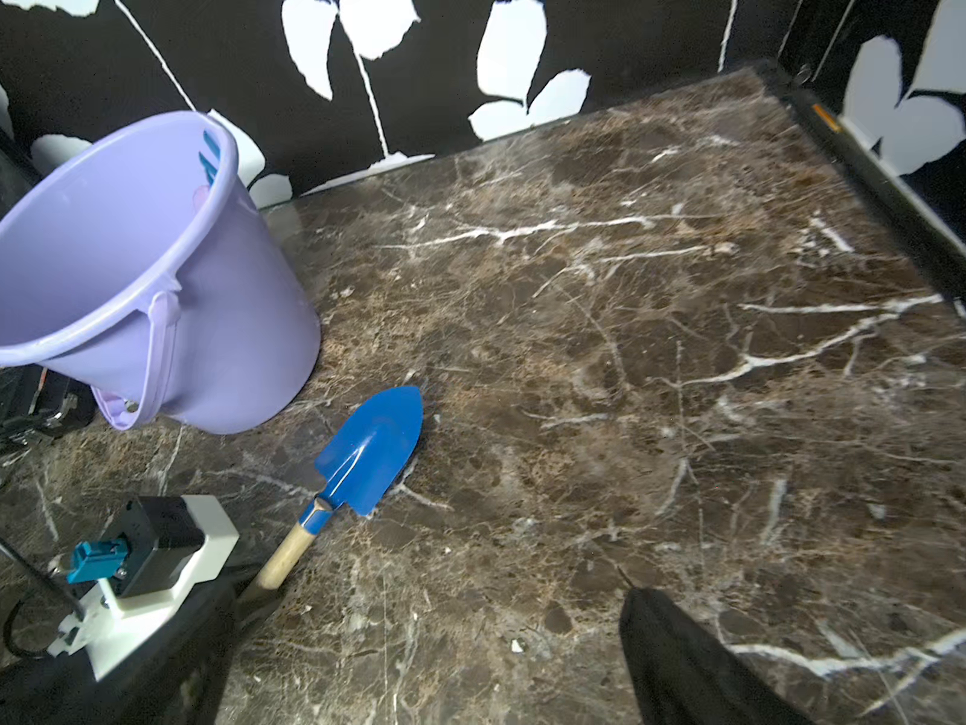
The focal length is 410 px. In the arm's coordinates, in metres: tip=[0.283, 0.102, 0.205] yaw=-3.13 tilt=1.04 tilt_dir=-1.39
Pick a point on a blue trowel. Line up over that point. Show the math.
Blue trowel: pixel (363, 459)
Where the gripper would land: (514, 627)
Error right in the image ≈ -0.094 m
Error up in the image ≈ 0.097 m
Image right, in the arm's axes = (cos(yaw), sin(yaw)) = (cos(-3.13), sin(-3.13)) = (-1.000, -0.012)
Image up, in the arm's axes = (-sin(yaw), cos(yaw)) = (0.012, -1.000)
Move = error right × image right + error up × image up = -0.094 × (-1.000, -0.012) + 0.097 × (0.012, -1.000) = (0.095, -0.096) m
Goal = tip + move = (0.283, 0.102) + (0.095, -0.096) = (0.378, 0.006) m
Length of the move = √(0.095² + (-0.096)²) = 0.135 m
Lined up before moving (within 0.02 m)? 0.135 ≥ 0.02, so no
